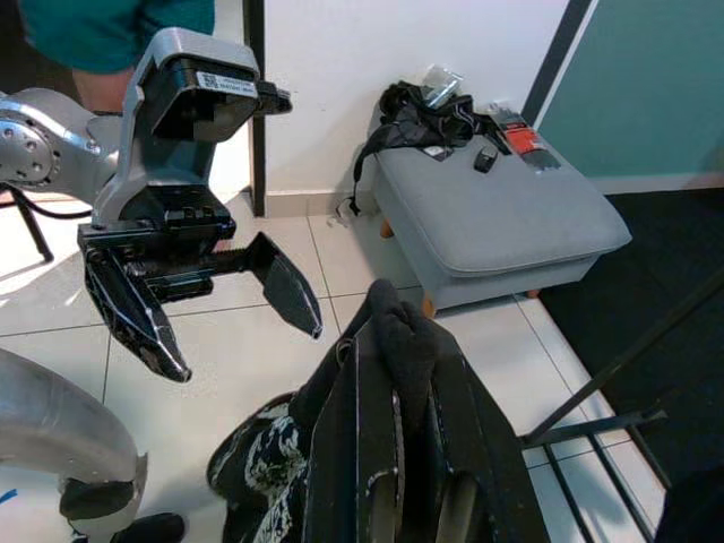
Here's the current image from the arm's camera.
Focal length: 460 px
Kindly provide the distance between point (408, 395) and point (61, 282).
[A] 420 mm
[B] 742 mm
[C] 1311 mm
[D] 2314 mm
C
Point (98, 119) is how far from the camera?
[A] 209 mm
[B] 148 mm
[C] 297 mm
C
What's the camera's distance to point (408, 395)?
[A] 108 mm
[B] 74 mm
B
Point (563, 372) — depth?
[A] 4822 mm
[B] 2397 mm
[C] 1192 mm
C
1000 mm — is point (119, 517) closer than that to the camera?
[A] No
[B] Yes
B
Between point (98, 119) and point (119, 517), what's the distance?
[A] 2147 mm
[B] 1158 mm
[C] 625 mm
C
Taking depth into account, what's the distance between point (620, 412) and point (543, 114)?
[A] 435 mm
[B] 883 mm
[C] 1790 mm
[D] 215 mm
B
